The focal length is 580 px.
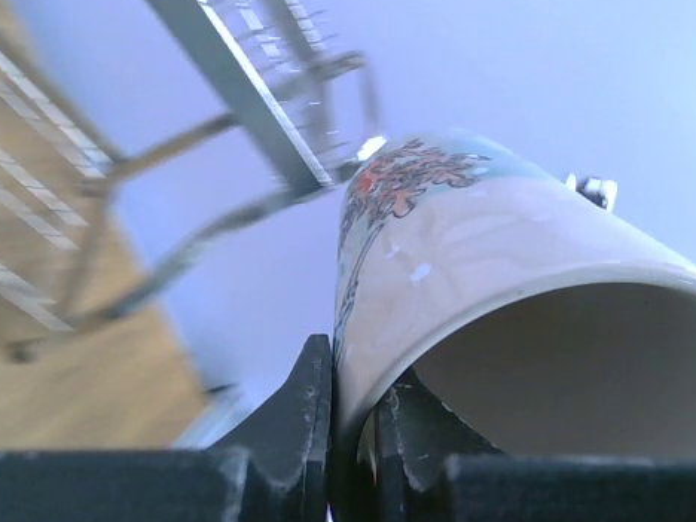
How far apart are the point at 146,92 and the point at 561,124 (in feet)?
1.828

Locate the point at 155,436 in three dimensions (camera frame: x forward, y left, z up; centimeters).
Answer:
(71.4, 23.9, -21.7)

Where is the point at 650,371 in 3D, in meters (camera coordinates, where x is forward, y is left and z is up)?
(0.146, -0.078, -0.028)

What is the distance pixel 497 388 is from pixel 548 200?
0.072 metres

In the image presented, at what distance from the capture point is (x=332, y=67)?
2.002 ft

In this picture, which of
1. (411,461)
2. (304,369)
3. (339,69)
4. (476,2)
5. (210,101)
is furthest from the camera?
(210,101)

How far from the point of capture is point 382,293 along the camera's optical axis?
11.6 cm

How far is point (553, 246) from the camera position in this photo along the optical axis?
0.101m

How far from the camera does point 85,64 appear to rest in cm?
82.1

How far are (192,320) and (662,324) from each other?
0.807m

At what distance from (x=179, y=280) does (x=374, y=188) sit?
2.445 ft

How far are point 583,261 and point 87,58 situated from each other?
87.7 cm

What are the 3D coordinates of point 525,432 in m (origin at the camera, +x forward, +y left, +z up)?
(0.167, -0.052, -0.050)

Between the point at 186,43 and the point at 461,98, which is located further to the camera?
the point at 461,98

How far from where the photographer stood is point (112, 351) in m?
0.702

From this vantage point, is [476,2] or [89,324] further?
[476,2]

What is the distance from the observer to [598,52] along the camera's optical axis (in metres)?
0.687

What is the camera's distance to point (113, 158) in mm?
736

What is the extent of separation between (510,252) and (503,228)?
0.036 feet

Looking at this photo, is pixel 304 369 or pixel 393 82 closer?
pixel 304 369

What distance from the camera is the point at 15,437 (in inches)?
21.45

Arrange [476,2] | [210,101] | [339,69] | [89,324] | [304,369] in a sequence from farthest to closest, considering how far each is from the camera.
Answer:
1. [210,101]
2. [476,2]
3. [339,69]
4. [89,324]
5. [304,369]

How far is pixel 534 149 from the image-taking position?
72.9 centimetres
